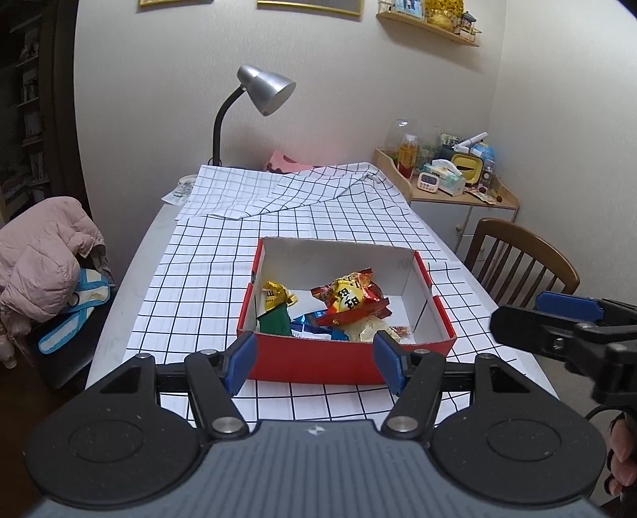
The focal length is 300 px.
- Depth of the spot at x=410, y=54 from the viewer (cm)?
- About 96.3 centimeters.
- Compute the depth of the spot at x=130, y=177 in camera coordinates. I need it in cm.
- About 102.7 centimeters.
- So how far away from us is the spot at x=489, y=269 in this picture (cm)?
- About 103.5 centimeters.
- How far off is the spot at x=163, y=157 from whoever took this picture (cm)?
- About 102.2 centimeters.
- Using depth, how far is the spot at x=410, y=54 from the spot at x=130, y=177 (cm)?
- About 126.8 centimeters.
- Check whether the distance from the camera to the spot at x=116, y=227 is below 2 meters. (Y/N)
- Y.
